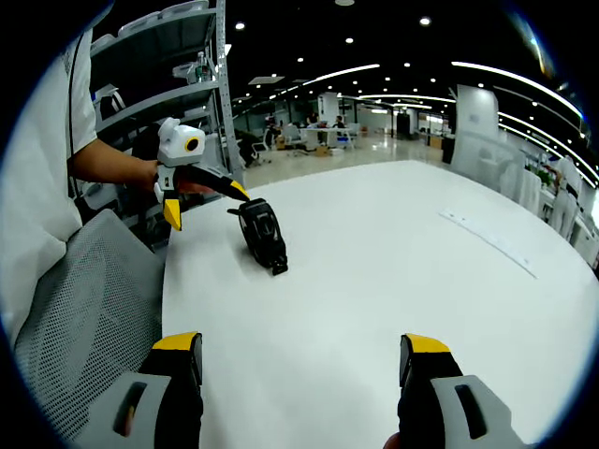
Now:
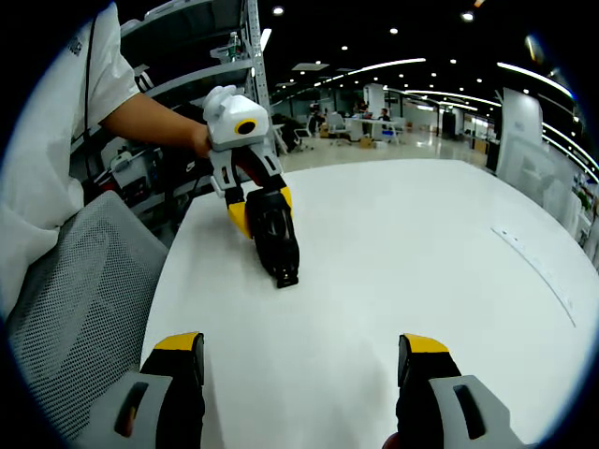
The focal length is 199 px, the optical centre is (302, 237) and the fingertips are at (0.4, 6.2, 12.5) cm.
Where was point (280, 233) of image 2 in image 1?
[272, 232]
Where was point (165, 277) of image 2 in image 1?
[167, 286]
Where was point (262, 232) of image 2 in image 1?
[257, 233]
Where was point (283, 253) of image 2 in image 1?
[272, 250]
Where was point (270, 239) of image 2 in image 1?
[264, 238]
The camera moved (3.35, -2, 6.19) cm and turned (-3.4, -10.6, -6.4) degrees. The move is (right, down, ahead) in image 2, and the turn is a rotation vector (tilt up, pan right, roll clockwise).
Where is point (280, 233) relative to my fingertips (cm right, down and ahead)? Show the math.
Match in image 1: (272, 232)
Lens distortion: small
Without the rotation = (272, 232) rotated by (3.4, 10.6, 6.4) degrees = (310, 219)
Disparity in x = 310 - 280 = 30 px
Pixels from centre = 310 - 302 = 8 px
Depth = (focal length * move right - pixels from centre * move ahead) / disparity = (199 * 3.35 - 8 * 6.19) / 30 = (666.65 - 49.52) / 30 = 617.13 / 30 = 20.6 cm
Right of the camera = (x - centre x) * depth / focal length = (280 - 302) * 20.6 / 199 = -2.3 cm
Down from the camera = (y - centre y) * depth / focal length = (233 - 237) * 20.6 / 199 = -0.4 cm
Offset = (right, down, depth) - fingertips = (-2.3, -0.4, 20.6) - (0.4, 6.2, 12.5) = (-2.7, -6.6, 8.1) cm
Between the fingers? no
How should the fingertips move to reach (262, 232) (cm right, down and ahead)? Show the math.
Match in image 1: (257, 233)
Lens distortion: small
Without the rotation = (257, 233) rotated by (3.4, 10.6, 6.4) degrees = (296, 219)
Disparity in x = 296 - 262 = 34 px
Pixels from centre = 296 - 302 = -6 px
Depth = (focal length * move right - pixels from centre * move ahead) / disparity = (199 * 3.35 - (-6) * 6.19) / 34 = (666.65 - (-37.14)) / 34 = 703.79 / 34 = 20.7 cm
Right of the camera = (x - centre x) * depth / focal length = (262 - 302) * 20.7 / 199 = -4.2 cm
Down from the camera = (y - centre y) * depth / focal length = (232 - 237) * 20.7 / 199 = -0.5 cm
Offset = (right, down, depth) - fingertips = (-4.2, -0.5, 20.7) - (0.4, 6.2, 12.5) = (-4.6, -6.7, 8.2) cm
Between the fingers? no
